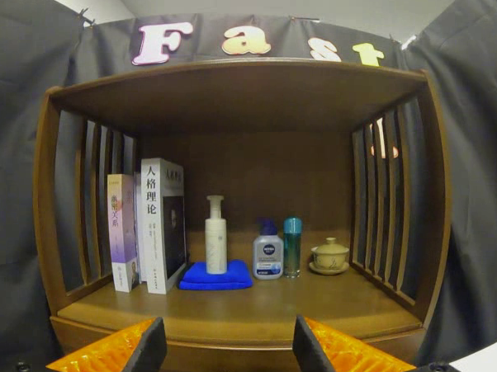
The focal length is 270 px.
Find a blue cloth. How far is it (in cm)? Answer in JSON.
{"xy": [235, 280], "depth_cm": 48.4}
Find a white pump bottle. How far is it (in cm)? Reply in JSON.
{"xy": [214, 223], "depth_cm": 53.7}
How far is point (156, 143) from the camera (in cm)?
62.8
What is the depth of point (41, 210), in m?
0.310
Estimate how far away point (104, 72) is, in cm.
95.9
